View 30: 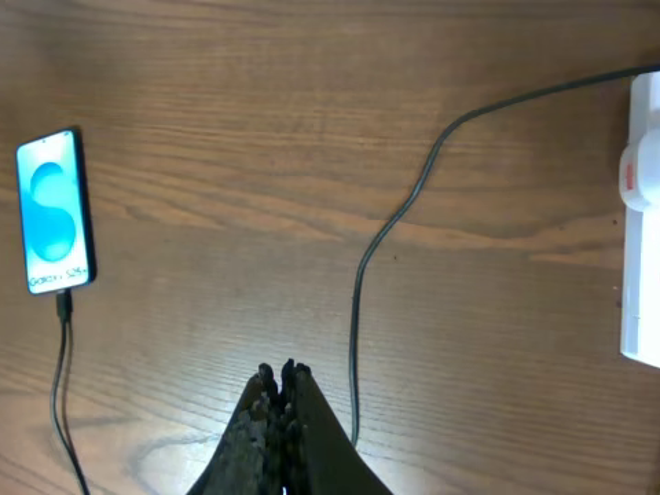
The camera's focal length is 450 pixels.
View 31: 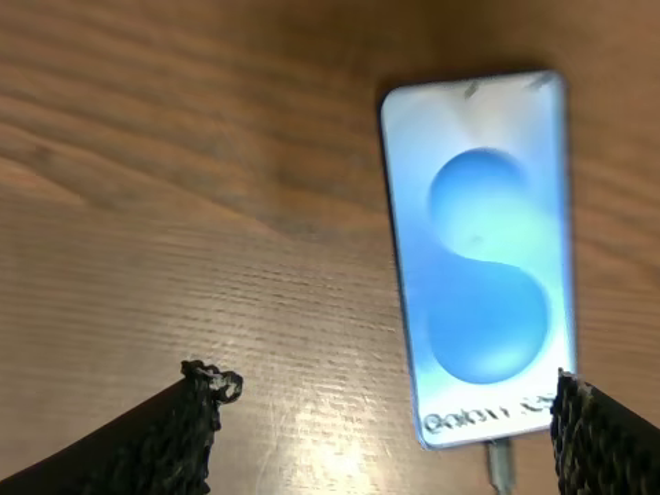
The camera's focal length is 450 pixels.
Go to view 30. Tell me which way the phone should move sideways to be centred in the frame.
right

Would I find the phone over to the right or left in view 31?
right

